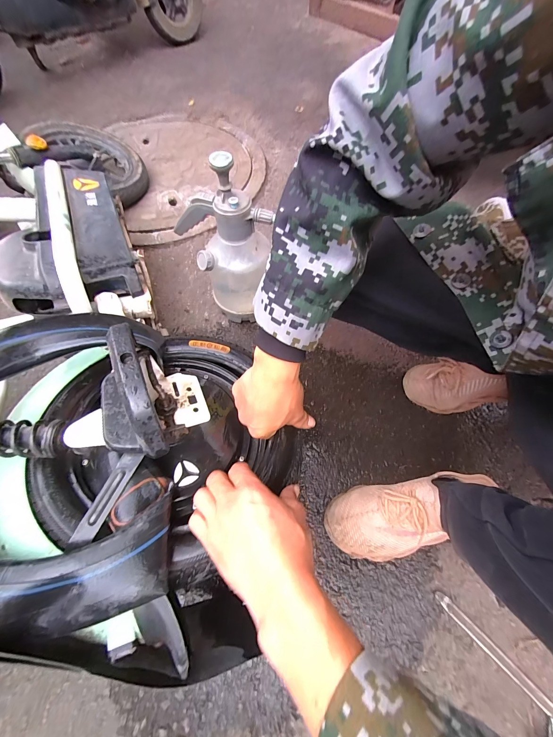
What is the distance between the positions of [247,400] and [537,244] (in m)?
0.30

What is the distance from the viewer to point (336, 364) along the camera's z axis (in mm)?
643

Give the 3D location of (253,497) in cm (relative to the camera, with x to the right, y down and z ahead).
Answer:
(-2.3, 12.6, 27.2)

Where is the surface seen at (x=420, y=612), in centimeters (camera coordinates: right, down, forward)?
(23.5, 39.8, 45.5)

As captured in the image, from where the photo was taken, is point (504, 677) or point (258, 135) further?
point (258, 135)

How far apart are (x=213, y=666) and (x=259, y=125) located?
153.8 cm

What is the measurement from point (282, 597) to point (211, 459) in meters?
0.19

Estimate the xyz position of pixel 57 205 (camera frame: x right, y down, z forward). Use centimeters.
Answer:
(-40.0, -29.8, 51.0)

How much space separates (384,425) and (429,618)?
0.32 m

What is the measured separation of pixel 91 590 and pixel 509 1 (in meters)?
0.47

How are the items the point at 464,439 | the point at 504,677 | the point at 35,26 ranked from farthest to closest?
the point at 35,26 → the point at 464,439 → the point at 504,677

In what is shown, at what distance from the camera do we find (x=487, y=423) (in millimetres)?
590

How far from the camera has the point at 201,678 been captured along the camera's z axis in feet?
0.88

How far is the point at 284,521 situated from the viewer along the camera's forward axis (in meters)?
0.26

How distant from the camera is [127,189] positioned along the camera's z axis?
0.86 meters

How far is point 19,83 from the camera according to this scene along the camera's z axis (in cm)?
124.5

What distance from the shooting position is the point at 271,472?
35.1 cm

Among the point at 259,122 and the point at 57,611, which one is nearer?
the point at 57,611

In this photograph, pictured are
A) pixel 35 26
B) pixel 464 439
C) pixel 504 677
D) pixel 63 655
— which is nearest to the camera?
pixel 63 655

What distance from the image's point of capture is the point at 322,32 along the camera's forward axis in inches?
59.25

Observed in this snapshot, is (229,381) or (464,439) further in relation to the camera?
(464,439)

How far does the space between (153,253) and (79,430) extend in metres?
0.69

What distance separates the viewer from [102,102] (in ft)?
4.11
